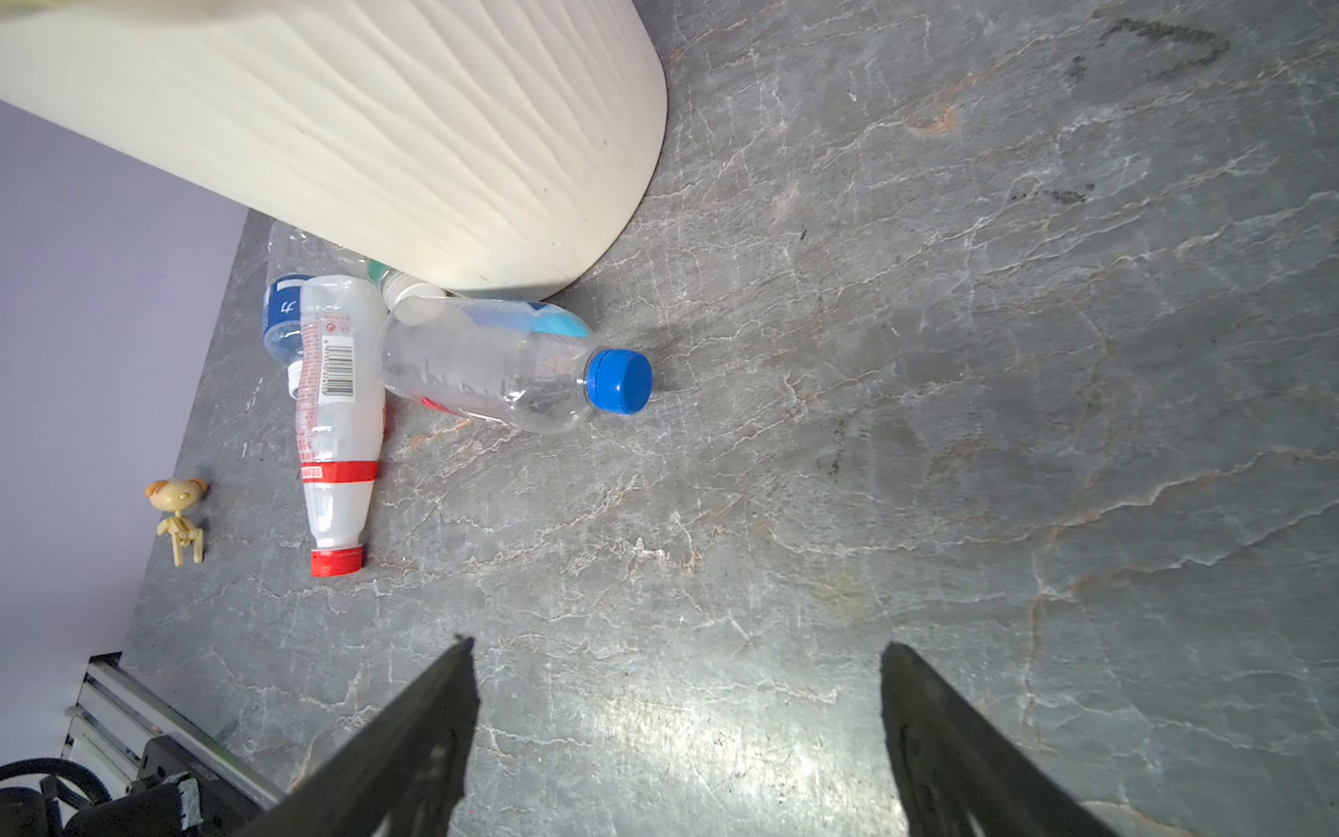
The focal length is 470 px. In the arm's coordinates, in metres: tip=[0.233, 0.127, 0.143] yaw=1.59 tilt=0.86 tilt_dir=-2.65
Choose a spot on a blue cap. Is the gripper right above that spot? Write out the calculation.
Blue cap: at (621, 367)
Going straight down, the gripper lands at: (809, 601)
Error right in the image ≈ -0.072 m
Error up in the image ≈ 0.099 m
Image right, in the arm's axes = (cos(yaw), sin(yaw)) = (cos(1.59), sin(1.59)) = (-0.019, 1.000)
Image up, in the arm's axes = (-sin(yaw), cos(yaw)) = (-1.000, -0.019)
Move = error right · image right + error up · image up = -0.072 · (-0.019, 1.000) + 0.099 · (-1.000, -0.019) = (-0.098, -0.074) m
Goal = tip + move = (0.233, 0.127) + (-0.098, -0.074) = (0.135, 0.053) m
Distance to move = √((-0.098)² + (-0.074)²) = 0.123 m
Lined up (within 0.02 m)? 0.123 ≥ 0.02, so no
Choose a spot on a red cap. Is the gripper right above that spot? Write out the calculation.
Red cap: at (332, 562)
Going straight down, the gripper lands at: (809, 601)
Error right in the image ≈ -0.327 m
Error up in the image ≈ 0.011 m
Image right, in the arm's axes = (cos(yaw), sin(yaw)) = (cos(1.59), sin(1.59)) = (-0.019, 1.000)
Image up, in the arm's axes = (-sin(yaw), cos(yaw)) = (-1.000, -0.019)
Move = error right · image right + error up · image up = -0.327 · (-0.019, 1.000) + 0.011 · (-1.000, -0.019) = (-0.005, -0.327) m
Goal = tip + move = (0.233, 0.127) + (-0.005, -0.327) = (0.228, -0.200) m
Distance to move = √((-0.005)² + (-0.327)²) = 0.327 m
Lined up (within 0.02 m)? 0.327 ≥ 0.02, so no
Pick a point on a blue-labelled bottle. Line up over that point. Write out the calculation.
Blue-labelled bottle: at (504, 361)
Going straight down, the gripper lands at: (809, 601)
Error right in the image ≈ -0.128 m
Error up in the image ≈ 0.104 m
Image right, in the arm's axes = (cos(yaw), sin(yaw)) = (cos(1.59), sin(1.59)) = (-0.019, 1.000)
Image up, in the arm's axes = (-sin(yaw), cos(yaw)) = (-1.000, -0.019)
Move = error right · image right + error up · image up = -0.128 · (-0.019, 1.000) + 0.104 · (-1.000, -0.019) = (-0.102, -0.130) m
Goal = tip + move = (0.233, 0.127) + (-0.102, -0.130) = (0.131, -0.003) m
Distance to move = √((-0.102)² + (-0.130)²) = 0.165 m
Lined up before moving (within 0.02 m)? 0.165 ≥ 0.02, so no
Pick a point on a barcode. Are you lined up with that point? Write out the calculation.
Barcode: at (337, 347)
Going straight down, the gripper lands at: (809, 601)
Error right in the image ≈ -0.315 m
Error up in the image ≈ 0.152 m
Image right, in the arm's axes = (cos(yaw), sin(yaw)) = (cos(1.59), sin(1.59)) = (-0.019, 1.000)
Image up, in the arm's axes = (-sin(yaw), cos(yaw)) = (-1.000, -0.019)
Move = error right · image right + error up · image up = -0.315 · (-0.019, 1.000) + 0.152 · (-1.000, -0.019) = (-0.146, -0.318) m
Goal = tip + move = (0.233, 0.127) + (-0.146, -0.318) = (0.087, -0.191) m
Distance to move = √((-0.146)² + (-0.318)²) = 0.350 m
Lined up (within 0.02 m)? 0.350 ≥ 0.02, so no
